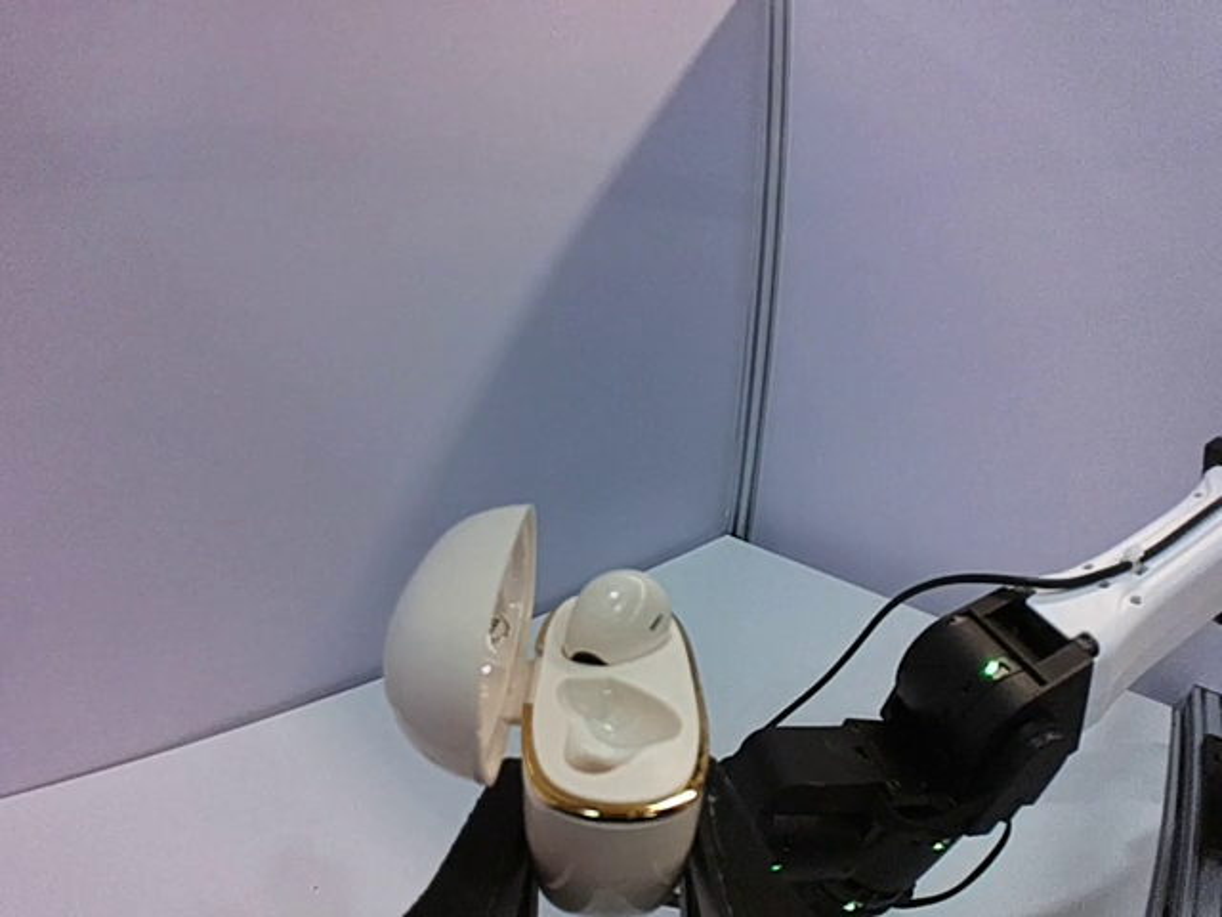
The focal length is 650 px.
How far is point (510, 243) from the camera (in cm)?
61.0
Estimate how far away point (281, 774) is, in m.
0.46
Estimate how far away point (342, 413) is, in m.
0.53
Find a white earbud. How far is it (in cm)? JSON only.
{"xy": [621, 612], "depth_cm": 8.5}
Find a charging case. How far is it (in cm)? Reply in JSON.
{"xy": [613, 734], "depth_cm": 7.0}
